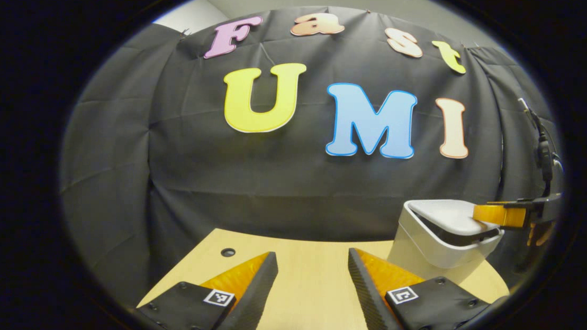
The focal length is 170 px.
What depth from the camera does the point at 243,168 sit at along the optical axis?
0.664 metres

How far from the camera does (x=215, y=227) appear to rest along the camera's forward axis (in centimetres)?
71.6

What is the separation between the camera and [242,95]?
0.620 meters

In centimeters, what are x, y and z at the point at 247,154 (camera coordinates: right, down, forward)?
(-18.3, -5.1, 65.5)

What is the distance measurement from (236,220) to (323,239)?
1.326 ft

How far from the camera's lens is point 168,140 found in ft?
2.191

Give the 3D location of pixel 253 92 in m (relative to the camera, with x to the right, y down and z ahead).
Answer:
(-0.166, -0.337, 0.620)

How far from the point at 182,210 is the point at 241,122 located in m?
0.594

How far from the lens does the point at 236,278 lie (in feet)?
0.295

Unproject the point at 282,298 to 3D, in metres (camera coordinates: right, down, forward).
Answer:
(-0.043, 0.416, 0.329)

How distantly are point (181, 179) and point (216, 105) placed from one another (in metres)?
0.422

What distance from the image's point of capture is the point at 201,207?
709mm

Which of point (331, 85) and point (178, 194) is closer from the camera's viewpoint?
point (331, 85)

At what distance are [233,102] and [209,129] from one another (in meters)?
0.166

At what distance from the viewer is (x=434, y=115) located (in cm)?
54.2

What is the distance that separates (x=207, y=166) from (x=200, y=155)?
6.4cm

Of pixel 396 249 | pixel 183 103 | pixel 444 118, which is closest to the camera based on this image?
pixel 396 249

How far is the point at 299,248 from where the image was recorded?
57.7 cm

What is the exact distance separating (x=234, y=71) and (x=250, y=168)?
1.627ft

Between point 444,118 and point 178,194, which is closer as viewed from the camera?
point 444,118

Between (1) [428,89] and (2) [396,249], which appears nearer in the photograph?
(2) [396,249]

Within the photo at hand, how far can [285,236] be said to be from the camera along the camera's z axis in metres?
0.692

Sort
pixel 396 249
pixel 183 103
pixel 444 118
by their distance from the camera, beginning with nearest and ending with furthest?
pixel 396 249, pixel 444 118, pixel 183 103
